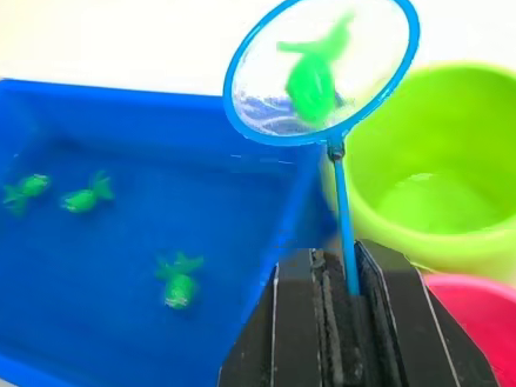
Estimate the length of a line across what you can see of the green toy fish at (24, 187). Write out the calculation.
Real size ~ 3.5 cm
Opposite edges: (7, 206), (38, 174)
Size in the image = sqrt((38 - 7)**2 + (206 - 174)**2) = 45 px
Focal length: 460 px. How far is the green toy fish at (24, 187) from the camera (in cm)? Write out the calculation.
Distance from the camera = focal length * real size / size in the image = 460 * 3.5 / 45 = 35.8 cm
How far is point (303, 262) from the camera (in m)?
0.08
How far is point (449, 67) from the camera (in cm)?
23.3
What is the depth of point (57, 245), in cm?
34.3
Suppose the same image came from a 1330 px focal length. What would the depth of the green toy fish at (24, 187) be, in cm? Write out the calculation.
Distance from the camera = focal length * real size / size in the image = 1330 * 3.5 / 45 = 103.4 cm
